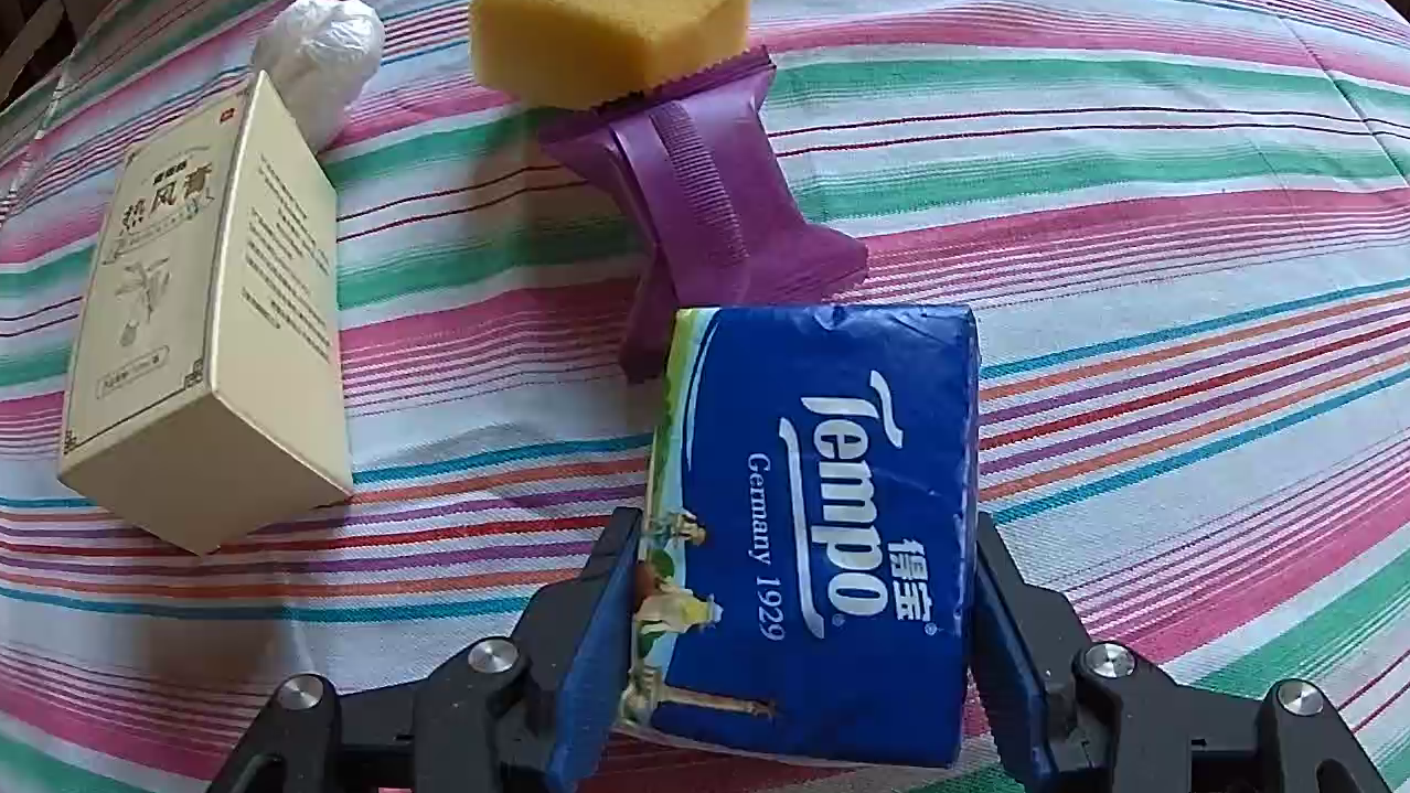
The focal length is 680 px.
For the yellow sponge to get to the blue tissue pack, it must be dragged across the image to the right.
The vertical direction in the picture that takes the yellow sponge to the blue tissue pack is down.
